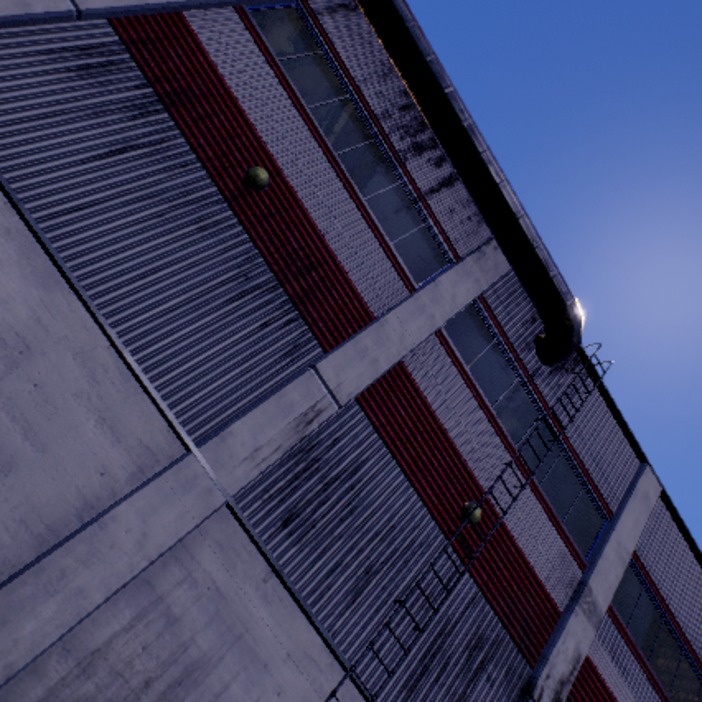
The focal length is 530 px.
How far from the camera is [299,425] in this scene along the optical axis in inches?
370

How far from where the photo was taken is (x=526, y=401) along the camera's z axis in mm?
13068

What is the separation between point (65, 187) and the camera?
339 inches

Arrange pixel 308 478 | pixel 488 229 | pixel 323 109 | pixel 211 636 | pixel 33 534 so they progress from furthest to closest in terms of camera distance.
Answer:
pixel 488 229 > pixel 323 109 > pixel 308 478 > pixel 211 636 > pixel 33 534

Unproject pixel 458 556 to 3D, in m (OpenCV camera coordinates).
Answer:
(2.25, 4.19, 10.73)

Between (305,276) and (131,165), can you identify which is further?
(305,276)

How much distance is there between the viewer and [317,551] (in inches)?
364

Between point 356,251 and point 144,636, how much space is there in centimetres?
759

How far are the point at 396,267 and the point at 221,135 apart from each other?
436cm

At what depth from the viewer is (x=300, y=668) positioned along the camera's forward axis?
867 cm

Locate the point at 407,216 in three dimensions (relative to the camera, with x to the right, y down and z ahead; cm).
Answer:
(140, -322, 1244)

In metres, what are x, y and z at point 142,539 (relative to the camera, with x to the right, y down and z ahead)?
(-2.85, 2.62, 7.81)

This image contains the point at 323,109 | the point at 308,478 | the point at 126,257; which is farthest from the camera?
the point at 323,109

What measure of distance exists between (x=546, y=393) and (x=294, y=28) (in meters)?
10.7

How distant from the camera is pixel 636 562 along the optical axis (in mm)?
13643

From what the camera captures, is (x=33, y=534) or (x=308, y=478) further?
(x=308, y=478)

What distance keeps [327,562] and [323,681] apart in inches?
69.8

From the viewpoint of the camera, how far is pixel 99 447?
316 inches

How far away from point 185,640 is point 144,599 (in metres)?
0.86

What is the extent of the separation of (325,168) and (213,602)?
838 cm

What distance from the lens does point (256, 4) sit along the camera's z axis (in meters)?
11.4

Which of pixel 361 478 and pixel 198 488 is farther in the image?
pixel 361 478

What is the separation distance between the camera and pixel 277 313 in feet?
32.6
